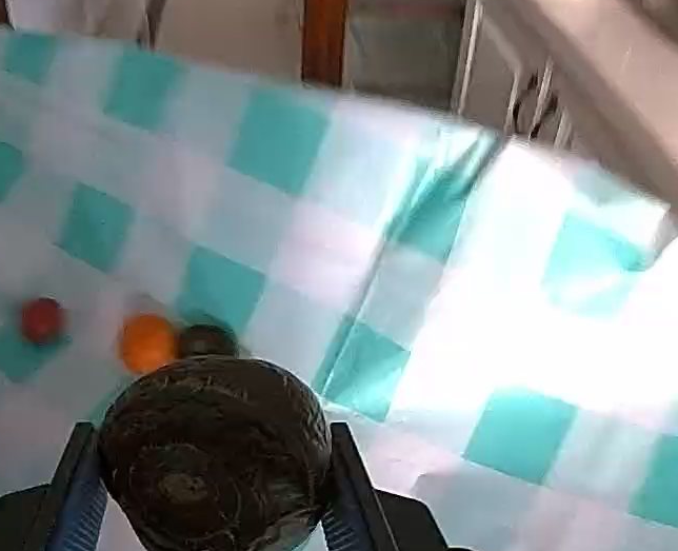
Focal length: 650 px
### the depth at the spot at pixel [242, 279] in mm? Roughly is fine.
433

### Is the dark brown round fruit at pixel [216, 461] nearer to the point the photo was taken from than the checked tablecloth at pixel [577, 428]? Reply YES or NO.
YES.

### The spot at pixel [433, 495] is how far from the camera in mm? Roughly is fine.
377

### Length of the straight line joining the spot at pixel [614, 470] and the spot at pixel [322, 57] in mm? Roughly is fine.
1128

